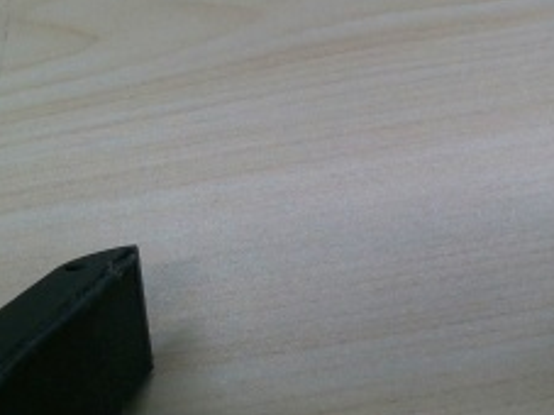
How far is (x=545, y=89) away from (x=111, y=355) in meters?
0.111

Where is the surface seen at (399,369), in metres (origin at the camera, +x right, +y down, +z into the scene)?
(0.023, 0.030, 0.095)

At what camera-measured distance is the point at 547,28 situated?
13.1 cm

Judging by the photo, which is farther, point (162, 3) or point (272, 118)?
point (162, 3)

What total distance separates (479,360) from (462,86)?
0.220 feet

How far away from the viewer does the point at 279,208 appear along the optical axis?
0.381ft

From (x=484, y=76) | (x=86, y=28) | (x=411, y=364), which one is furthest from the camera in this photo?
(x=86, y=28)

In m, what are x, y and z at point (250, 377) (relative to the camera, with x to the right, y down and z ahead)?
(-0.005, 0.032, 0.098)

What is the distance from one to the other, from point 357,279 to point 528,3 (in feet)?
0.299

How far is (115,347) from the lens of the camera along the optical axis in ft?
0.262

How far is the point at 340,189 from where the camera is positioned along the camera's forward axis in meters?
0.116

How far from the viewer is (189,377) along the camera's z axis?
0.100 m

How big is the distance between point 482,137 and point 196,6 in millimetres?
86

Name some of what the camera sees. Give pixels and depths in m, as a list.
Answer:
- tabletop (386, 133): 0.122 m

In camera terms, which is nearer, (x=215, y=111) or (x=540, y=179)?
(x=540, y=179)

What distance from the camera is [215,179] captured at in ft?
0.401

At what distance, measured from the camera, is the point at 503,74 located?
0.413 ft

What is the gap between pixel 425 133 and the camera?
12.1 centimetres
